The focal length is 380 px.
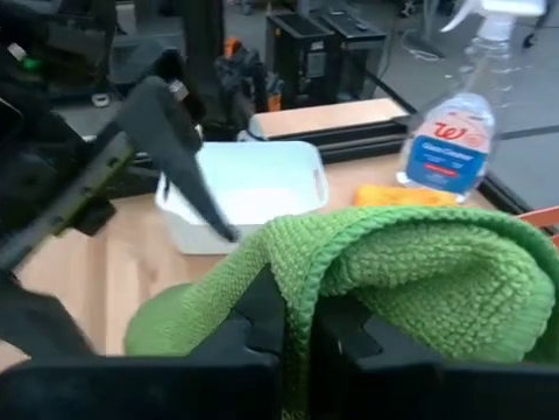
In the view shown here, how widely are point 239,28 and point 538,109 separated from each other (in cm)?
222.4

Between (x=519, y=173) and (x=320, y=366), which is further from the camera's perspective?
(x=519, y=173)

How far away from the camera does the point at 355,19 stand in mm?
2211

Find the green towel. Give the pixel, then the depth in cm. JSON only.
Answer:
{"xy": [349, 274], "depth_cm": 8.5}

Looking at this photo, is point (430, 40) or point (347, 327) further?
point (430, 40)

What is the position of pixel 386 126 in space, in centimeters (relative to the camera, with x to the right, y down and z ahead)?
(18.2, -14.3, 66.3)

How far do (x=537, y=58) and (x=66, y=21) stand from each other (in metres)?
3.827

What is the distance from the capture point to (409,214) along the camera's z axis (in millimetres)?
86

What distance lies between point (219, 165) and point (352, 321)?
0.462 m

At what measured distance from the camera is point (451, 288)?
9.2 centimetres

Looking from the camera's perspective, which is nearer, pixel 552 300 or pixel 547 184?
pixel 552 300

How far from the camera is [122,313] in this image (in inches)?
15.61

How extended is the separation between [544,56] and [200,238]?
372.1cm

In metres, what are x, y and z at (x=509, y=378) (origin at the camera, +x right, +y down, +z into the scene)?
(0.022, 0.016, 0.037)

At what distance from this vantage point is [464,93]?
18.78 inches

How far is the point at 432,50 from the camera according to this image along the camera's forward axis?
3.195 m

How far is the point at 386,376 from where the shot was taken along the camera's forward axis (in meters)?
0.050

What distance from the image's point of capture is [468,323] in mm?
90
